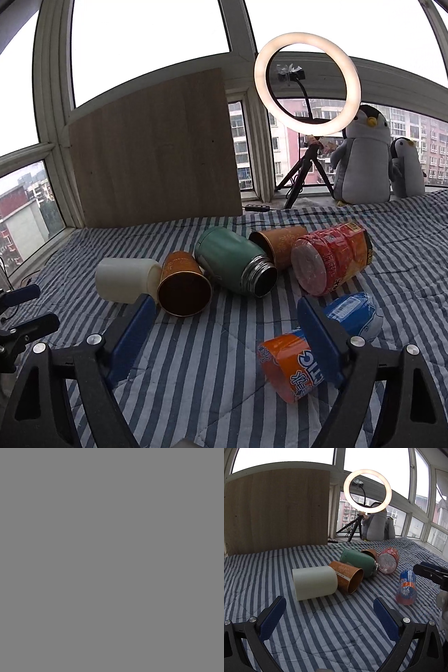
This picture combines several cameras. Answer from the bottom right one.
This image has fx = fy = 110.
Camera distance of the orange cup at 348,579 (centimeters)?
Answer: Approx. 24.5 cm
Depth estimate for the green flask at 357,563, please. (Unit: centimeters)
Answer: Approx. 31.5 cm
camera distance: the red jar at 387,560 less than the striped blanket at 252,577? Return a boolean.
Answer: False
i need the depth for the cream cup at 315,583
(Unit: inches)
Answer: Approx. 8.3 in
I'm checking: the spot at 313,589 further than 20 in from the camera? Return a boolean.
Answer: False
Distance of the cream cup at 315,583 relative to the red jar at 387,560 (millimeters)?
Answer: Approx. 276 mm
